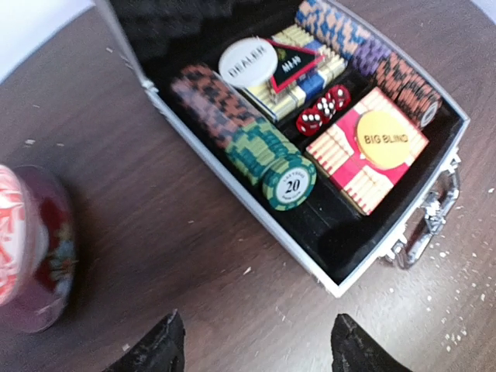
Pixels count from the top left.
horizontal and vertical fingertip correction for the yellow disc: 0.09m right, 0.05m up.
